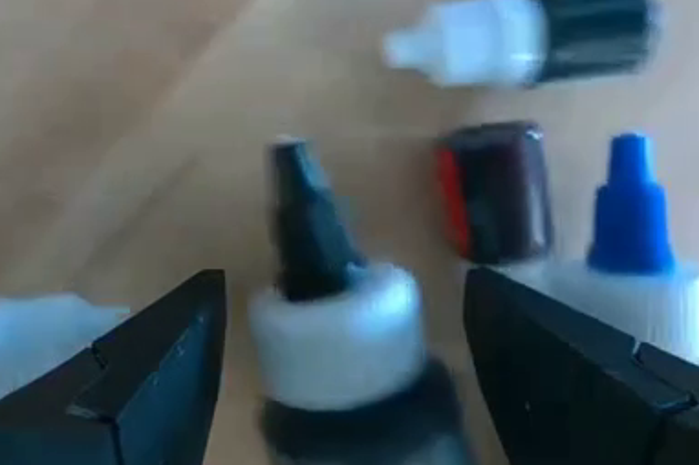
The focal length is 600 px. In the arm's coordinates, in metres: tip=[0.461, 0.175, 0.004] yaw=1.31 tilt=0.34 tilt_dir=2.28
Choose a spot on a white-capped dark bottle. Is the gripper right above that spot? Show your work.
White-capped dark bottle: pixel (524, 30)
Where the gripper would land: (361, 304)
Error right in the image: about 0.026 m
Error up in the image: about 0.048 m
Image right, in the arm's axes = (cos(yaw), sin(yaw)) = (cos(1.31), sin(1.31)) = (0.258, 0.966)
Image up, in the arm's axes = (-sin(yaw), cos(yaw)) = (-0.966, 0.258)
Move = error right * image right + error up * image up = 0.026 * (0.258, 0.966) + 0.048 * (-0.966, 0.258) = (-0.040, 0.037) m
New position = tip + move = (0.461, 0.175) + (-0.040, 0.037) = (0.421, 0.212) m
Length of the move = sqrt((-0.040)^2 + 0.037^2) = 0.054 m
Lined up (within 0.02 m)? 0.054 >= 0.02, so no
